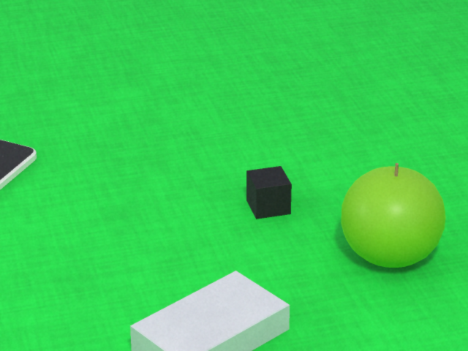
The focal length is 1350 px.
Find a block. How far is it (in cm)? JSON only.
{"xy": [268, 192], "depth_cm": 107.4}
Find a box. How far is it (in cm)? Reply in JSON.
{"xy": [215, 319], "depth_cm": 93.3}
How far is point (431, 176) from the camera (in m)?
1.142
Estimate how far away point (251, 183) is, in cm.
108.4
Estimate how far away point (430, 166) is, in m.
1.156
